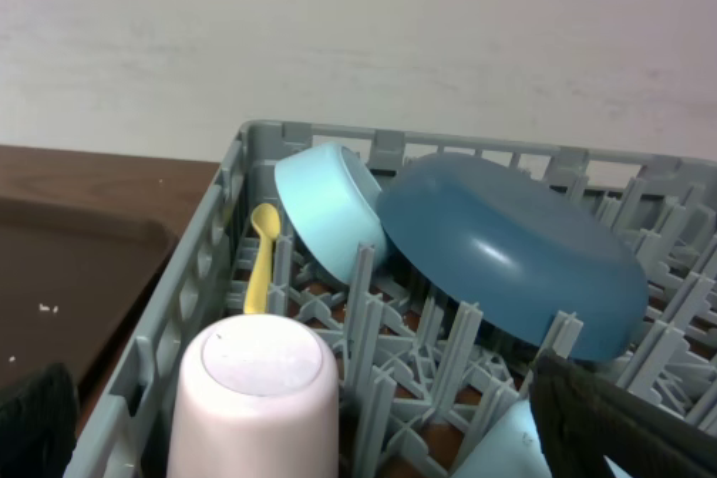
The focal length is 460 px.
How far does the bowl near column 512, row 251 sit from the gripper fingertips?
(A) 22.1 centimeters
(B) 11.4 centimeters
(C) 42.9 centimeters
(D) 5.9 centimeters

A

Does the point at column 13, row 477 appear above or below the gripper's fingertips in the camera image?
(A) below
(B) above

A

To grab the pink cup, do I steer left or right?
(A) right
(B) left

B

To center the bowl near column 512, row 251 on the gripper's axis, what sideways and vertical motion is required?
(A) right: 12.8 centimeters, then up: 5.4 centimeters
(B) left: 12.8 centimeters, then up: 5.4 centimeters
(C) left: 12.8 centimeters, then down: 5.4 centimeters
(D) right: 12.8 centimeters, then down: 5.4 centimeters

D

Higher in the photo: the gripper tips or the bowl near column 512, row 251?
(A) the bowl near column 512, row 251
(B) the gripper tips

A

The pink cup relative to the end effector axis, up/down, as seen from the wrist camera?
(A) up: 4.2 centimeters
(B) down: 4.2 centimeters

B

